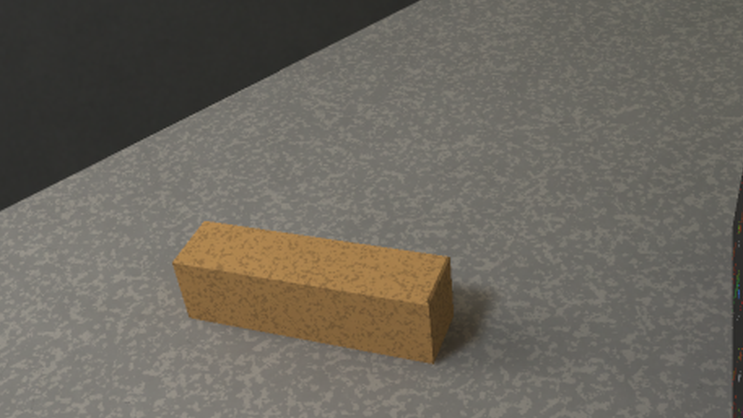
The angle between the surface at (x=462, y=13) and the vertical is 90°.
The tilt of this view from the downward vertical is 54°.
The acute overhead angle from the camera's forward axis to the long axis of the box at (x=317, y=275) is 66°.
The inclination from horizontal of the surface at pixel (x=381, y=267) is 0°.
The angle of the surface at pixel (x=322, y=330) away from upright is 0°.
